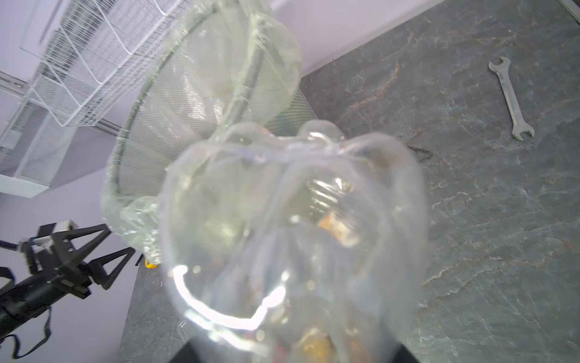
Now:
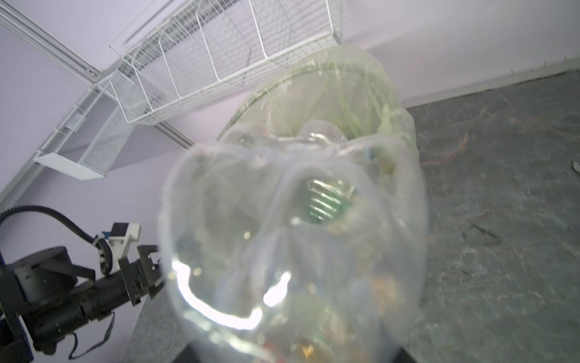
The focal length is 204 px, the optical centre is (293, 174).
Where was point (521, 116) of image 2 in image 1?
[443, 33]
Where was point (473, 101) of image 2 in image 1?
[401, 30]
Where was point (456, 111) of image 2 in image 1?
[387, 44]
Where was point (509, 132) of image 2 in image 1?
[433, 51]
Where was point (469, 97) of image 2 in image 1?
[397, 27]
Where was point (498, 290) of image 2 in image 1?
[432, 200]
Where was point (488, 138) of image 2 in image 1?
[416, 62]
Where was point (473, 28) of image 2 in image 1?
out of view
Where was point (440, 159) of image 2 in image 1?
[376, 94]
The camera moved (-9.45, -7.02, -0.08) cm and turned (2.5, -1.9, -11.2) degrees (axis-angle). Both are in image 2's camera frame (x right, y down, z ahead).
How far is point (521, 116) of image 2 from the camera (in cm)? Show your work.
In image 1: (443, 33)
Lens distortion: small, but non-square pixels can throw off triangulation
Depth ≈ 38.7 cm
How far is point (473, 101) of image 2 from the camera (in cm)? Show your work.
In image 1: (401, 30)
Lens distortion: small, but non-square pixels can throw off triangulation
Depth ≈ 44.1 cm
